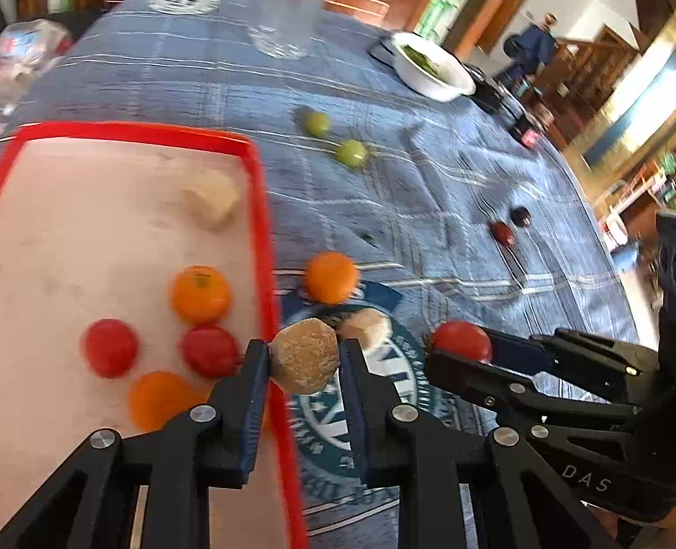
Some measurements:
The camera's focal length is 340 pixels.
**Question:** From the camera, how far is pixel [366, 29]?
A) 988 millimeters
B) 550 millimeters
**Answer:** B) 550 millimeters

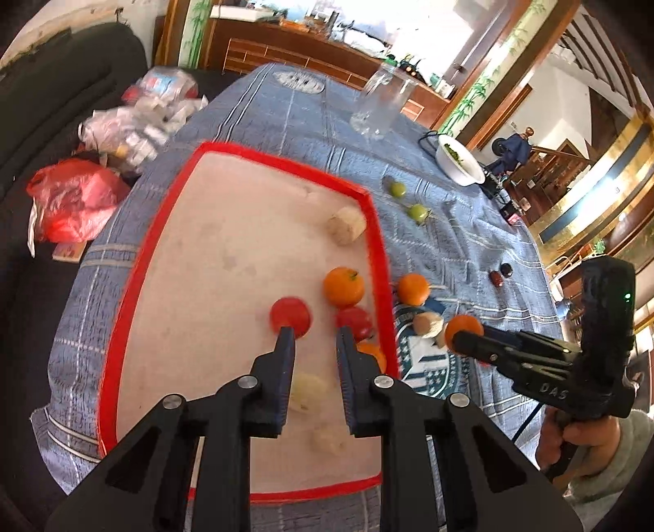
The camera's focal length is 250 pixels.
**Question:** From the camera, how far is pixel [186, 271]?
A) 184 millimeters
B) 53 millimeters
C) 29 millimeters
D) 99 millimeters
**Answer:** A) 184 millimeters

